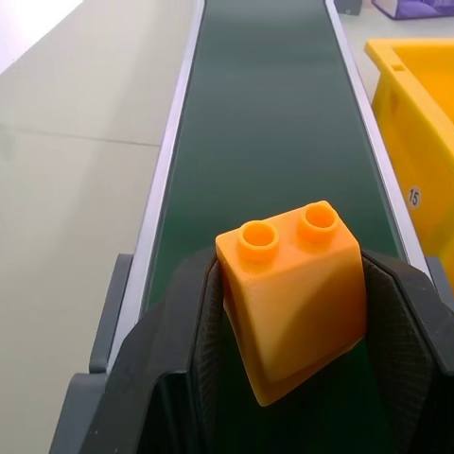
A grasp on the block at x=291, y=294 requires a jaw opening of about 3.5 cm.
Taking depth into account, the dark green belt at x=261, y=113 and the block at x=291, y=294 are 10.7 cm apart.
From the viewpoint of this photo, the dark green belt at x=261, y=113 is 16.8 cm away.
